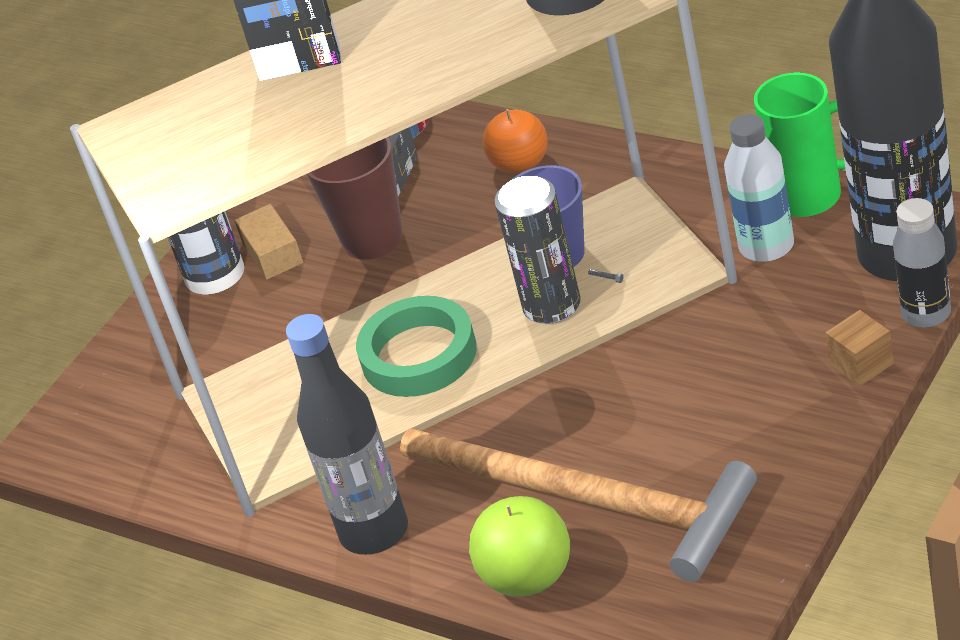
distance the hammer seen at (604,492) to the cup seen at (362,200) (cm): 42
the bottle seen at (757,192) observed depth (cm): 214
the cup seen at (362,200) range from camera (cm): 225
z offset pixel (658,161) from the hammer seen at (604,492) (cm): 34
depth of the can seen at (538,249) (cm): 212
pixel (244,423) distance from viewpoint (cm): 216
sensor-to-pixel (694,317) distance (cm): 216
